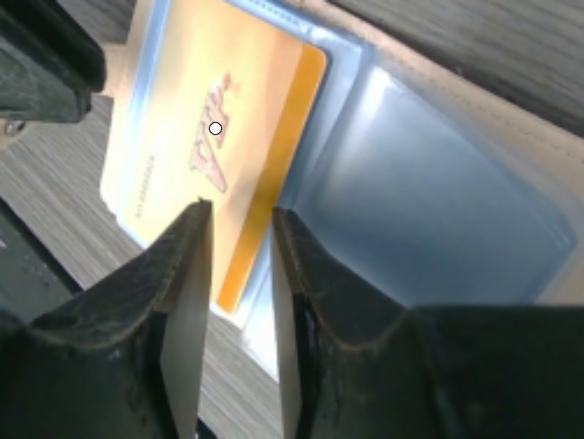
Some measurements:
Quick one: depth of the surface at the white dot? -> around 15.8cm
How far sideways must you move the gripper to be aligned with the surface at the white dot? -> left: 0.6cm
